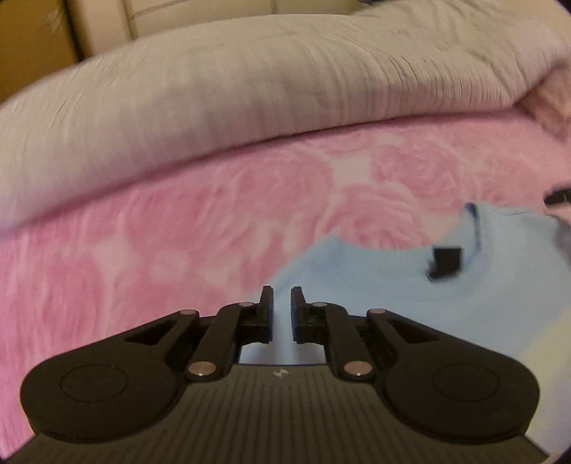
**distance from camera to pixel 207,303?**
7.3 in

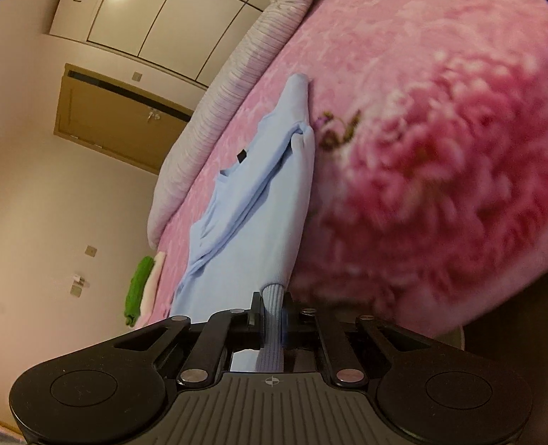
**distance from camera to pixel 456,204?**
6.8 in

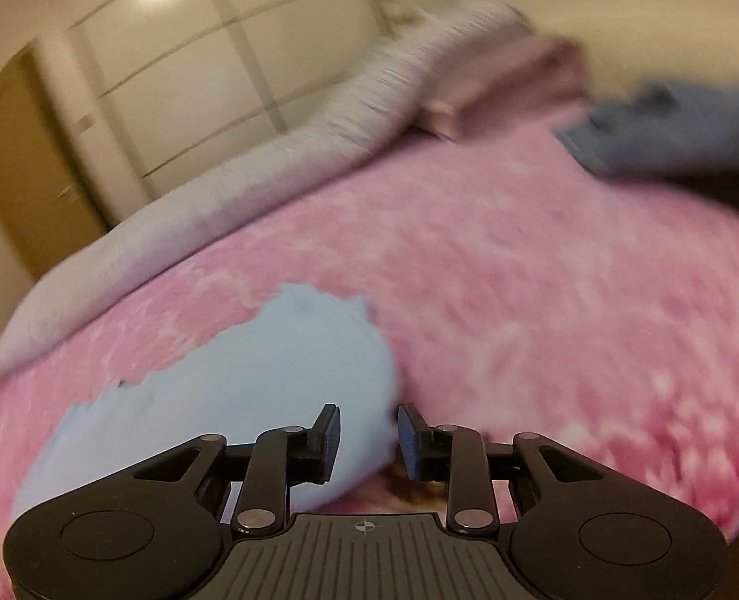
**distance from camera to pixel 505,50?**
25.5 in

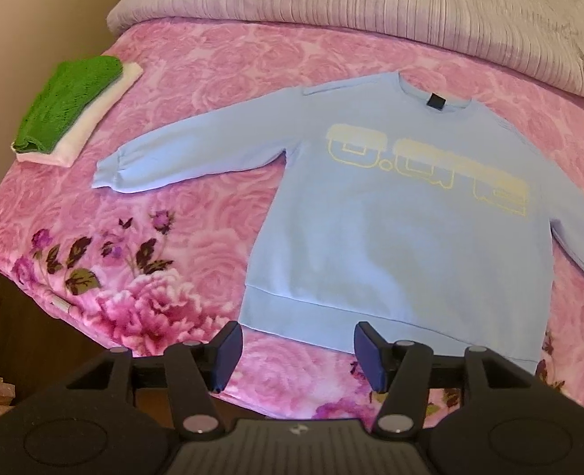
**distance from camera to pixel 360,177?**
20.2 in

